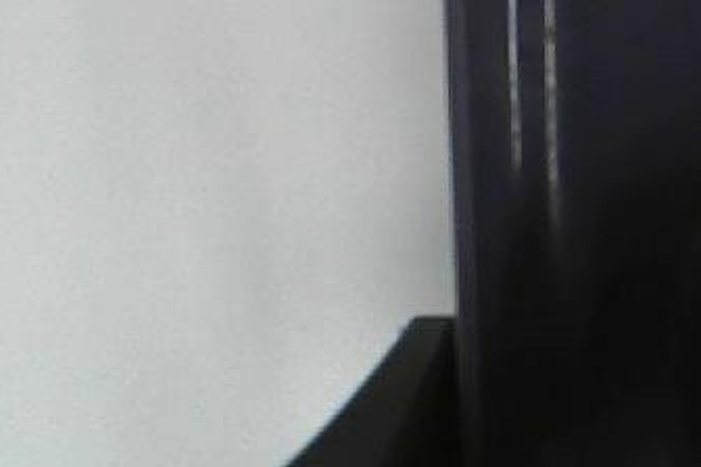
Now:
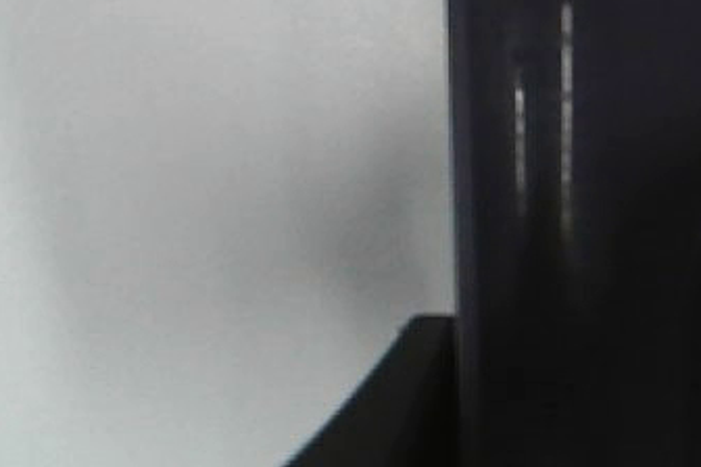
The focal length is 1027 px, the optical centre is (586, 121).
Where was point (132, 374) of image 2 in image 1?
[243, 315]
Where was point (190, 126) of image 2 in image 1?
[291, 156]
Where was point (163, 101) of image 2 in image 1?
[276, 140]
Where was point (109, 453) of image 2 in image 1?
[223, 369]
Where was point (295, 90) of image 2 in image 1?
[356, 135]
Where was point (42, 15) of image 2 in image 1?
[208, 88]
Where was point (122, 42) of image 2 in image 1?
[254, 105]
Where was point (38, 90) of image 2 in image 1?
[201, 133]
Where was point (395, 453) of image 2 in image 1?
on the gripper
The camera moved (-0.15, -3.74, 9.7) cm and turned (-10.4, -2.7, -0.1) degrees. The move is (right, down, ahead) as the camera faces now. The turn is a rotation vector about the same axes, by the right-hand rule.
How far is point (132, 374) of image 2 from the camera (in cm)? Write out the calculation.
Same point in image 1: (243, 315)
Lens distortion: small
Corrected for the turn = (243, 315) rotated by (10.4, 2.7, 0.1) degrees = (301, 124)
Disparity in y = 124 - 374 = -250 px
Pixels from centre = 124 - 121 = 3 px
Depth = (focal length * move down - pixels from centre * move ahead) / disparity = (1027 * (-3.74) - 3 * 9.7) / (-250) = (-3840.98 - 29.1) / (-250) = -3870.08 / (-250) = 15.5 cm
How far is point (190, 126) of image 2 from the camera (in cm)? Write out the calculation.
Same point in image 1: (291, 156)
Lens distortion: small
Corrected for the turn = (291, 156) rotated by (10.4, 2.7, 0.1) degrees = (340, -31)
Disparity in y = -31 - 126 = -157 px
Pixels from centre = -31 - 121 = -152 px
Depth = (focal length * move down - pixels from centre * move ahead) / disparity = (1027 * (-3.74) - (-152) * 9.7) / (-157) = (-3840.98 - (-1474.4)) / (-157) = -2366.58 / (-157) = 15.1 cm
